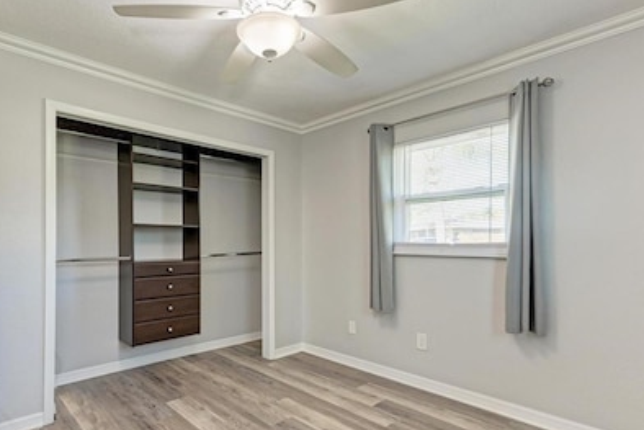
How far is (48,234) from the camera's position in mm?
2334

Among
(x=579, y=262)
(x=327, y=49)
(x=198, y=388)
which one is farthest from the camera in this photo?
(x=198, y=388)

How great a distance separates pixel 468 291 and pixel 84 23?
309 cm

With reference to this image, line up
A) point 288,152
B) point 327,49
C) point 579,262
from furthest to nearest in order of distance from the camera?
point 288,152, point 579,262, point 327,49

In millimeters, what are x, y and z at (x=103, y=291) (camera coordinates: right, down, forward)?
(-2011, 712, 3217)

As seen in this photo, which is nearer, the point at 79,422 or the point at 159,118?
the point at 79,422

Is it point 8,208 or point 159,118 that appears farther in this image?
point 159,118

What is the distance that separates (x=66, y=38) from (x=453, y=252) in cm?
303

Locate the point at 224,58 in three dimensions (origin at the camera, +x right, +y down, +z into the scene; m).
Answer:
(-0.69, -1.07, 2.61)

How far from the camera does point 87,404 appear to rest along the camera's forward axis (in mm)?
2526

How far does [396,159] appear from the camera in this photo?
3.40 metres

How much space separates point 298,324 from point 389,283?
128 cm

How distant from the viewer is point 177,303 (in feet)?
10.9

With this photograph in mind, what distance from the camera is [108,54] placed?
251cm

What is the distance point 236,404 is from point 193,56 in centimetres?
247

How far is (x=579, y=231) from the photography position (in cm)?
245

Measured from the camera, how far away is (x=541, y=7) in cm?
224

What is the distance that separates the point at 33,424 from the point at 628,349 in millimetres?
3619

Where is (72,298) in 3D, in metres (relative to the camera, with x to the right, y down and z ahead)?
(-2.18, 0.73, 3.03)

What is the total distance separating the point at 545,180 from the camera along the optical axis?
258 cm

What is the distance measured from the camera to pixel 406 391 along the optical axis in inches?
117

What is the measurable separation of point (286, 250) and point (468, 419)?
7.22 feet

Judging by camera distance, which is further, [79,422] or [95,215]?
[95,215]
